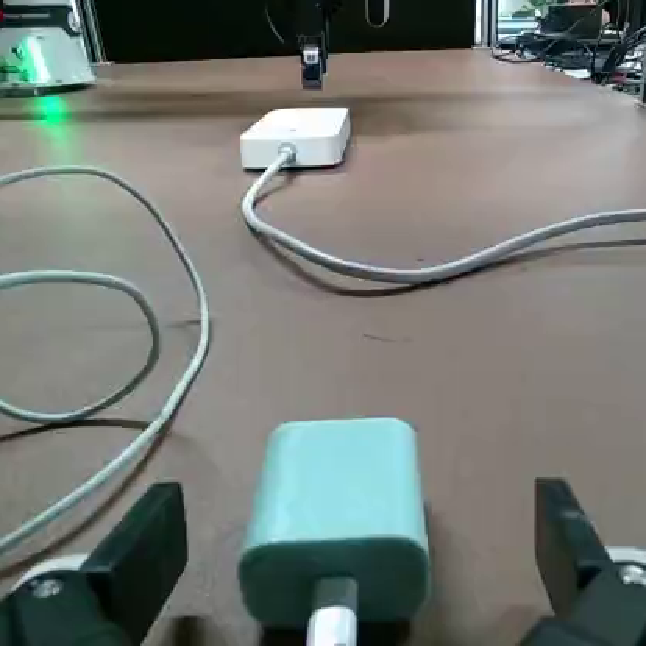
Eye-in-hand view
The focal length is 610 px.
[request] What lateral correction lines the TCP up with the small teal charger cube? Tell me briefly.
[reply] I'd say 6 mm left.
